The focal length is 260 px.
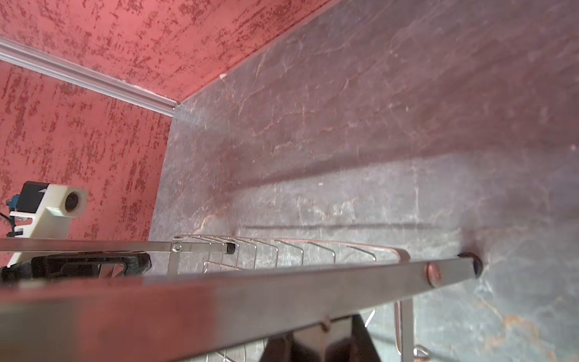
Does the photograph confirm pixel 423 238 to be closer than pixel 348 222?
Yes

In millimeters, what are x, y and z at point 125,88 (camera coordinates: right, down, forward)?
(-421, -227, 716)

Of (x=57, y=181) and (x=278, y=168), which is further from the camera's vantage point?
(x=57, y=181)

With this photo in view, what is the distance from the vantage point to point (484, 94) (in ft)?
0.565

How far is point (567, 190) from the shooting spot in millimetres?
133

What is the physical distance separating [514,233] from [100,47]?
2.325 feet

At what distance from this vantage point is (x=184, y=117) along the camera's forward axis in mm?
694

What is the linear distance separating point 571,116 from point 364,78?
16.5 cm

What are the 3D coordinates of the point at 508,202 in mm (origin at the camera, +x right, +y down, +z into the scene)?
(140, 13, 154)

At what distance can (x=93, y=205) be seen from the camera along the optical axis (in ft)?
2.260

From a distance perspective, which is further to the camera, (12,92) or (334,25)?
(12,92)

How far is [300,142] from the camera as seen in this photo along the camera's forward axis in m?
0.322

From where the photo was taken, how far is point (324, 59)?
0.311 meters

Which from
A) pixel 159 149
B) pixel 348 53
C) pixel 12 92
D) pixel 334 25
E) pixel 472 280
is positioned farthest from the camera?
pixel 159 149

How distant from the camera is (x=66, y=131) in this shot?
2.178 ft

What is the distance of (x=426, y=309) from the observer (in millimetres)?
184

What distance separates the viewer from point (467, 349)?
16.1 centimetres

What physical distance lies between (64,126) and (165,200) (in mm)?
275

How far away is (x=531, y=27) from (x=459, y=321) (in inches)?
7.49

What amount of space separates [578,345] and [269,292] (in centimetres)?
17.6

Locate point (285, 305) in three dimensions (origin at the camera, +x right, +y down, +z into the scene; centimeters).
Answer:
(-0.1, 2.7, 6.3)

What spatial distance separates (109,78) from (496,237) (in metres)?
0.833

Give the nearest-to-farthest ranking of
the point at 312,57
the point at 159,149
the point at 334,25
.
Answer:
the point at 334,25 < the point at 312,57 < the point at 159,149
